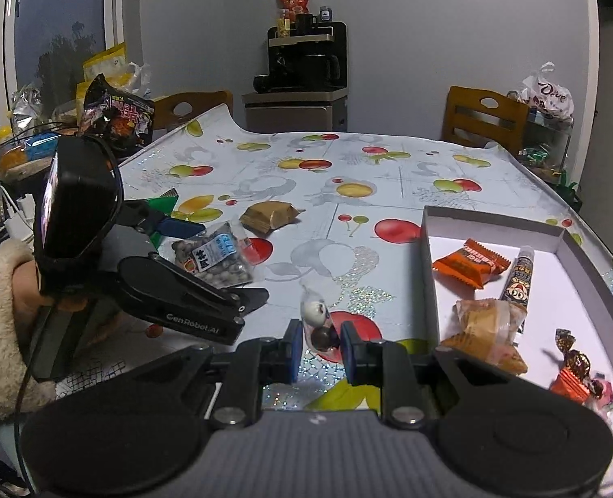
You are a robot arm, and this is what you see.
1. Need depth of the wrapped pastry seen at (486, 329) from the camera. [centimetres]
Depth: 16.1 centimetres.
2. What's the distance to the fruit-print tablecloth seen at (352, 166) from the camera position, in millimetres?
It's roughly 539 millimetres from the lens.
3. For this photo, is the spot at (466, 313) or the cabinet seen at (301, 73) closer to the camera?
It's the spot at (466, 313).
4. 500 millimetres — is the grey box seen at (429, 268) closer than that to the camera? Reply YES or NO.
YES
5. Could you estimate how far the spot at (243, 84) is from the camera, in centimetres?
Maybe 152.9 centimetres.
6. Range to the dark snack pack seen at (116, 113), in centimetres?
I'd estimate 55.8 centimetres.
